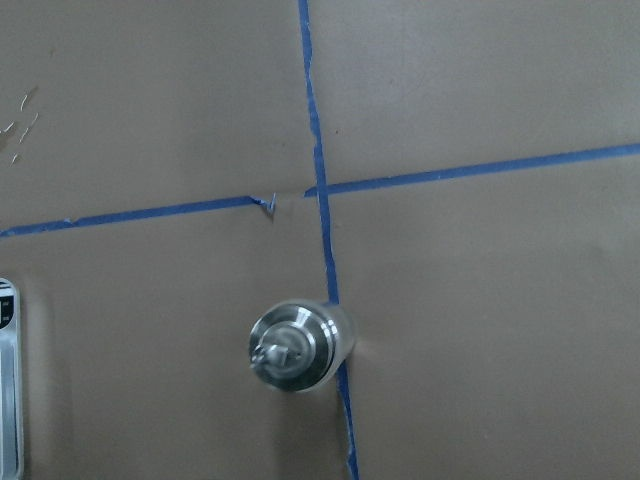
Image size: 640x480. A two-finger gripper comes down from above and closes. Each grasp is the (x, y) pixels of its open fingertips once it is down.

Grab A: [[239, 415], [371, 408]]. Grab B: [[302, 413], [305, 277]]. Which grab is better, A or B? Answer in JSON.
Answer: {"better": "B", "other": "misses"}

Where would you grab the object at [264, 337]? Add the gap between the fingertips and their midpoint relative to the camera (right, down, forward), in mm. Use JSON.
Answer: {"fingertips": [[265, 295], [331, 395]], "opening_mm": 77, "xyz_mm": [-15, 69, 302]}

